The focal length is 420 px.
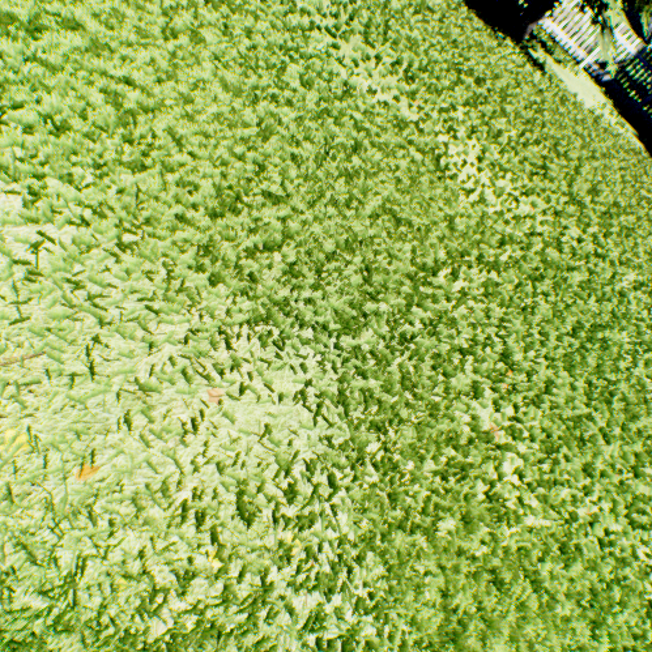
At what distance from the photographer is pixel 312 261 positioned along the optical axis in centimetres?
334

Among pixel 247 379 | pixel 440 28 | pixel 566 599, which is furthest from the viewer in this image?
pixel 440 28

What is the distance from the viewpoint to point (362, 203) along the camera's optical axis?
407cm

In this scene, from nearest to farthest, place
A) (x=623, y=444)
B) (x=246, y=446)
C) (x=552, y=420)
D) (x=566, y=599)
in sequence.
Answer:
(x=246, y=446) < (x=566, y=599) < (x=552, y=420) < (x=623, y=444)

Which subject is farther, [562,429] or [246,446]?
[562,429]

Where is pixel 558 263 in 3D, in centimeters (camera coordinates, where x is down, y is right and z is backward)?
(-82, 309, -562)

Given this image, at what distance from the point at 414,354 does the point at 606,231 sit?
5.86 metres

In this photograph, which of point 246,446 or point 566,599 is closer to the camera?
point 246,446

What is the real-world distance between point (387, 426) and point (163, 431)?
1.45 metres

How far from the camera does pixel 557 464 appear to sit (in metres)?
3.62

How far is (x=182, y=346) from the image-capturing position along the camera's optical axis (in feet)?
8.15

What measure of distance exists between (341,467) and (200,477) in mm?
845

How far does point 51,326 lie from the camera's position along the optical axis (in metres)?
2.18

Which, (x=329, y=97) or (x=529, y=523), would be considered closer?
(x=529, y=523)

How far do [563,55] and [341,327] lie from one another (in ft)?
46.7

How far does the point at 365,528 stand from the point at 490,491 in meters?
1.19

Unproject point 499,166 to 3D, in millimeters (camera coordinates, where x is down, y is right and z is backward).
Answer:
(-2320, 2542, -6250)

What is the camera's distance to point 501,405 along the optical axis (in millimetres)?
3655

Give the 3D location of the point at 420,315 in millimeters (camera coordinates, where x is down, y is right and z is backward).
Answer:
(-85, 818, -3653)

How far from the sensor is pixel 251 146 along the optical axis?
11.7 feet

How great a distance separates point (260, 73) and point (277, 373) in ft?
10.4

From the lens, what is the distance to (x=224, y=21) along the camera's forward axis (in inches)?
170

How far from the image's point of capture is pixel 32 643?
5.03ft
